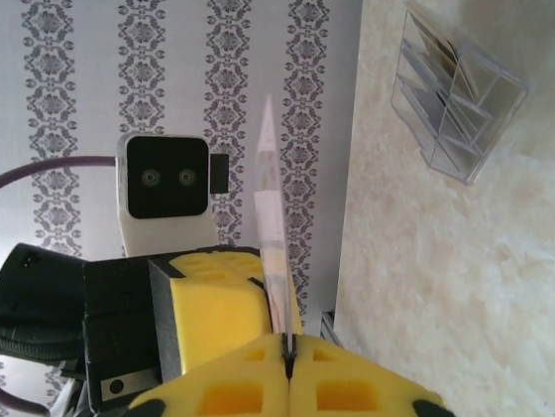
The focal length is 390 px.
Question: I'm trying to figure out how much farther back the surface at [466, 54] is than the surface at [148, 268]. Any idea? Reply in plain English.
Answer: The surface at [466, 54] is 0.073 m farther back.

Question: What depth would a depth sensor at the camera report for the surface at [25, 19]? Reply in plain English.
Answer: I'd estimate 0.581 m.

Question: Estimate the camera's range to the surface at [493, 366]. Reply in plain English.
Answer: It's about 0.300 m away.

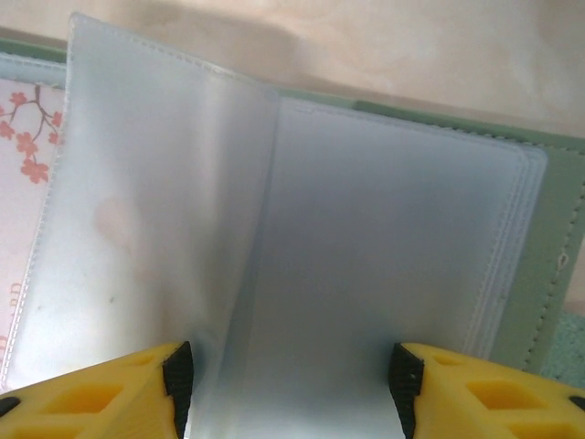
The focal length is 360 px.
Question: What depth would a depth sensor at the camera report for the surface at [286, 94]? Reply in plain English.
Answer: I'd estimate 0.086 m.

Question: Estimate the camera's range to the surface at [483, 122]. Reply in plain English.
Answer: It's about 0.086 m away.

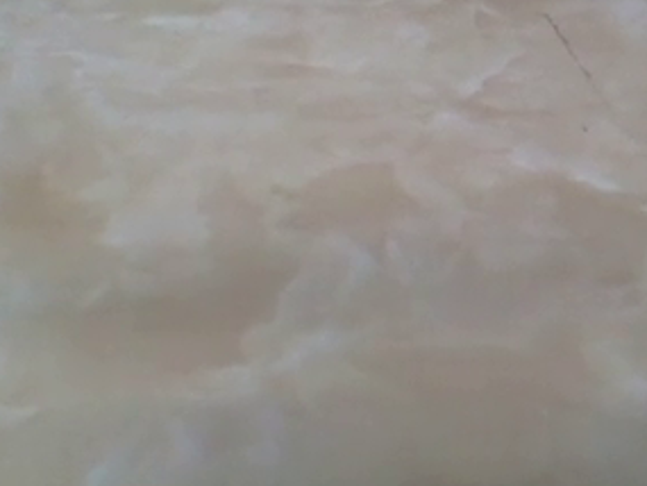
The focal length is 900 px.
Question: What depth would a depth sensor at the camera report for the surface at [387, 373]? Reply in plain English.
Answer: I'd estimate 0.213 m.

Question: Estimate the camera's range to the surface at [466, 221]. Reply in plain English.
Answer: It's about 0.245 m away.

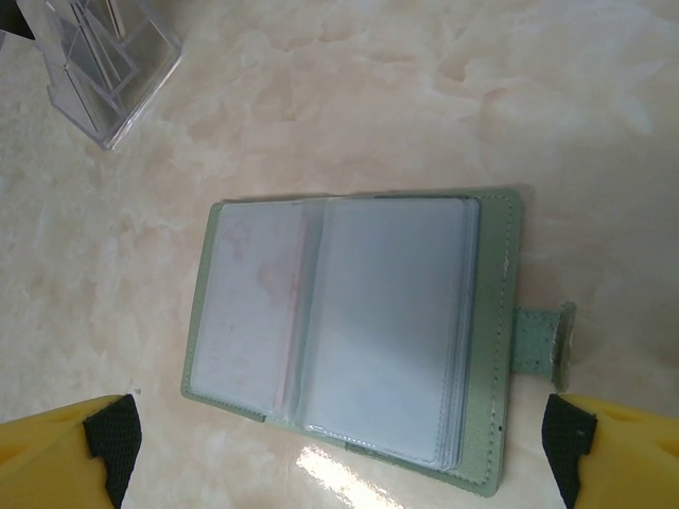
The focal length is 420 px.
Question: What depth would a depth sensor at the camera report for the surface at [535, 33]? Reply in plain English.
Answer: I'd estimate 0.158 m.

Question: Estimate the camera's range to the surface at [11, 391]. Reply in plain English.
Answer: It's about 0.321 m away.

